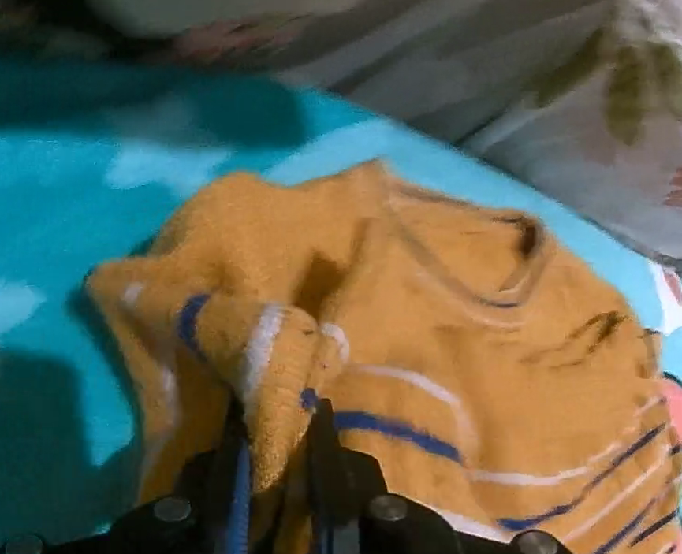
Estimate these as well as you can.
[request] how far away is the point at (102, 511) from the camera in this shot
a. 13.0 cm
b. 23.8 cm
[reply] a.
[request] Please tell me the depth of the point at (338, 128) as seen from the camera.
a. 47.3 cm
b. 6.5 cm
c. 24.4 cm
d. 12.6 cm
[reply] c.
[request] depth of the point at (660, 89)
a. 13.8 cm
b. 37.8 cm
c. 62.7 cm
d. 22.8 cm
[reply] d.
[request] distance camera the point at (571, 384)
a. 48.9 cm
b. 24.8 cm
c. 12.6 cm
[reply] b.
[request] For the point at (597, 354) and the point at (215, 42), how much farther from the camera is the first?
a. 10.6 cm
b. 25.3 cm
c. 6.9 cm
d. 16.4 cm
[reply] a.
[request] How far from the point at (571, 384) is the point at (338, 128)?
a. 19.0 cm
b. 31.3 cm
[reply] a.
